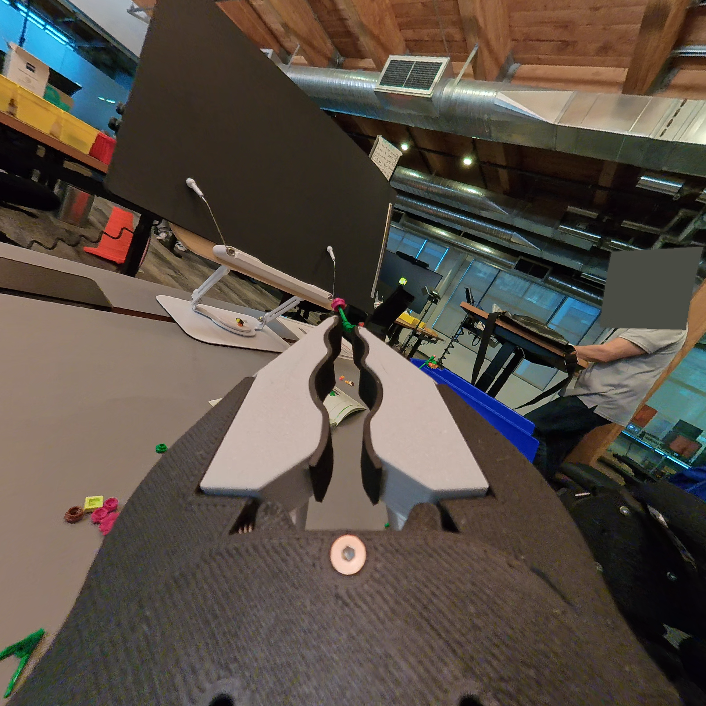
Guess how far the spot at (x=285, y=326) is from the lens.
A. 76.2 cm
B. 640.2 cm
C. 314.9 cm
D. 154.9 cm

A

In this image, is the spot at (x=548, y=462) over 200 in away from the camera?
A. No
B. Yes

A

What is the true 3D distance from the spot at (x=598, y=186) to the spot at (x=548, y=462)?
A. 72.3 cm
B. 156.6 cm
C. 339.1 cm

C

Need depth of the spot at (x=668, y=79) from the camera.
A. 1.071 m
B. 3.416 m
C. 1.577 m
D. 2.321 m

D

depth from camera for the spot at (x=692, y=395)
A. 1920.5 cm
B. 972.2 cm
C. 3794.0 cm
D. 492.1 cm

D

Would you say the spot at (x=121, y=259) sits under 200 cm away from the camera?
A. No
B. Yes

A

